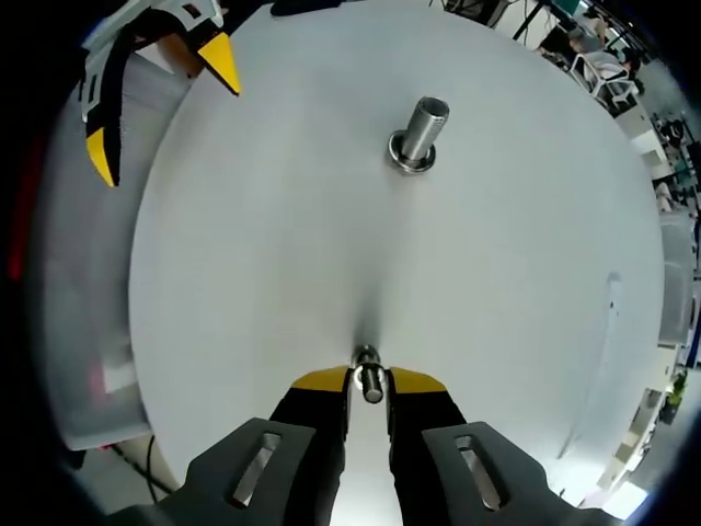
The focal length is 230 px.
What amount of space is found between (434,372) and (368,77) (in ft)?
0.868

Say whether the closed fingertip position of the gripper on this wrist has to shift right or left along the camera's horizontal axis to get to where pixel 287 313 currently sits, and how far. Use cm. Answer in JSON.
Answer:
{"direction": "left", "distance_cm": 5.3}

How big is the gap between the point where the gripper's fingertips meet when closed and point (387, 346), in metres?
0.034

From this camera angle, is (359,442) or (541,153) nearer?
(359,442)

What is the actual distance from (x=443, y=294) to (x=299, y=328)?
104 millimetres

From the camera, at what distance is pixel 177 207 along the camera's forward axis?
155 mm

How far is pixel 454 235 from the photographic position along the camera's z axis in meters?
0.162

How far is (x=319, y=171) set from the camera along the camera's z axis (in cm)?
16.0

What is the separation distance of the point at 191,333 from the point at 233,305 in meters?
0.053

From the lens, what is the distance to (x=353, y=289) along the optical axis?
15.7cm

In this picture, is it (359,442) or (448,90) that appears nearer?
(359,442)

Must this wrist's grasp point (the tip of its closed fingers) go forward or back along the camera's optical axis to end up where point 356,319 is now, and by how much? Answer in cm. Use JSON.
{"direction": "forward", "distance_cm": 3.0}

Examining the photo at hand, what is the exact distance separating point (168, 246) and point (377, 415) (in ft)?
0.736

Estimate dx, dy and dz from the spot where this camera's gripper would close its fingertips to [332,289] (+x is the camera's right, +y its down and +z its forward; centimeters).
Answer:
(-2.1, -4.6, 3.1)

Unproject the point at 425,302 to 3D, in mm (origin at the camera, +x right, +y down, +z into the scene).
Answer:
(48, 25, 158)

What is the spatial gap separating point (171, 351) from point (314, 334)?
0.140 metres

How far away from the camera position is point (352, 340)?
6.09 inches

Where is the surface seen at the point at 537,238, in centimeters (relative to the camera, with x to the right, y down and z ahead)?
(16.4, -2.6, 16.6)

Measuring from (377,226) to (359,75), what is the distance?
15.7cm

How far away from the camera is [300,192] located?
0.159 m

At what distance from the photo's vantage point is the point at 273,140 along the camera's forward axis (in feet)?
0.527

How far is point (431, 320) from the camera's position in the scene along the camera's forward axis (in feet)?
0.517

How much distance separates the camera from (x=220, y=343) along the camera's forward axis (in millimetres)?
151

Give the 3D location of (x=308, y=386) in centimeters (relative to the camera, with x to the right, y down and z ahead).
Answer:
(-1.9, 4.7, 8.1)
